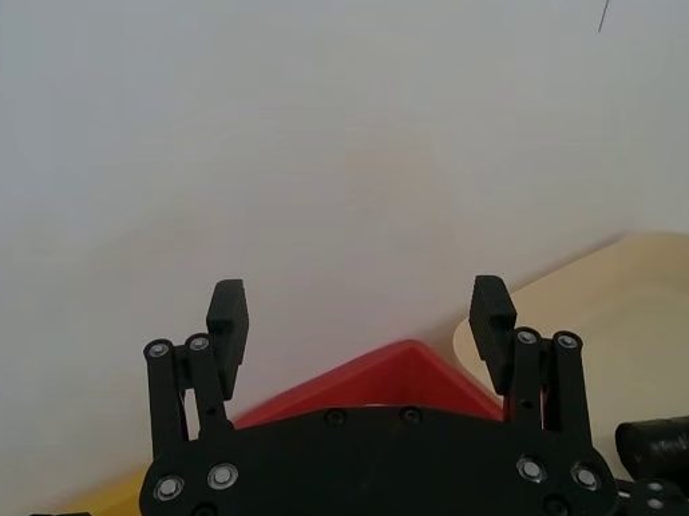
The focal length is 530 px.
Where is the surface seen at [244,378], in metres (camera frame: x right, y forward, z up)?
(-0.076, 0.405, -0.092)

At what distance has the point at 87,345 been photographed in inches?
12.81

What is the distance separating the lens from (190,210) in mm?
321

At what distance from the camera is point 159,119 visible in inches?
11.22

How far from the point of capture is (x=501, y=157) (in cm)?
43.9

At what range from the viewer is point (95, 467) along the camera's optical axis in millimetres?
362

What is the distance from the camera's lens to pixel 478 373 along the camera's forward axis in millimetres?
442

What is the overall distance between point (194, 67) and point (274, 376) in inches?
9.58

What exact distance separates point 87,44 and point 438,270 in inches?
12.91

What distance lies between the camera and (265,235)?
35.9 cm

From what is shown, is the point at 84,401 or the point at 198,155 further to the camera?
the point at 84,401

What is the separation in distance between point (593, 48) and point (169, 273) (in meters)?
0.381

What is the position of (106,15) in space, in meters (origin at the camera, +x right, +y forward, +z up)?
(-0.114, 0.248, 0.116)

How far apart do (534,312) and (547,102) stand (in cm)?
21.7

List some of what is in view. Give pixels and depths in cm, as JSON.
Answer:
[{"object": "bag", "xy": [682, 451], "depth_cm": 38.5}]

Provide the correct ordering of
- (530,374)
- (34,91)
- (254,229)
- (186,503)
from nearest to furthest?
(186,503) < (530,374) < (34,91) < (254,229)

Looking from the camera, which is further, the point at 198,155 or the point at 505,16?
the point at 505,16

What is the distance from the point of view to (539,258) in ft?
1.785
